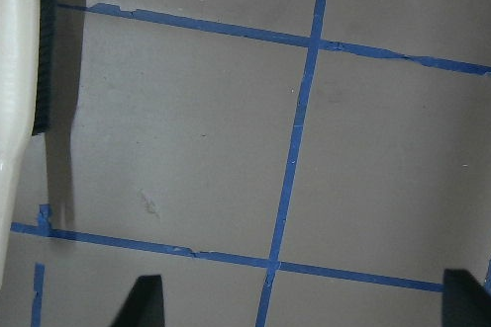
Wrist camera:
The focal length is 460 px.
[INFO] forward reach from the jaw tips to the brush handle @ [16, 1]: 0.247 m
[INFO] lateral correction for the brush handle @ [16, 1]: left
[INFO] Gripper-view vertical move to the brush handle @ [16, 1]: up
